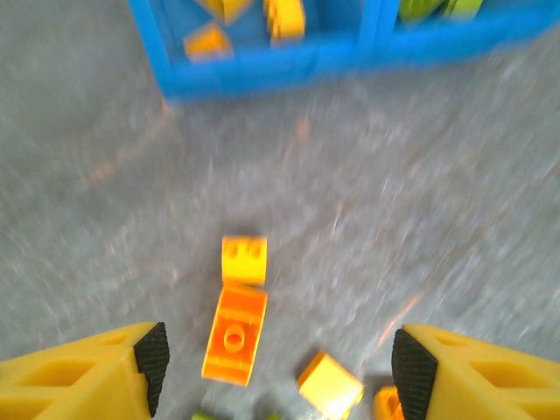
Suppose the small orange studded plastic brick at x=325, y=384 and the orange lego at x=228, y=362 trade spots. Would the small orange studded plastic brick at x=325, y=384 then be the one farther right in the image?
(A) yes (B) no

(B) no

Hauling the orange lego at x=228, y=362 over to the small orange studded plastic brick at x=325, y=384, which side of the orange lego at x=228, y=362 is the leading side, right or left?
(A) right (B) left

(A) right

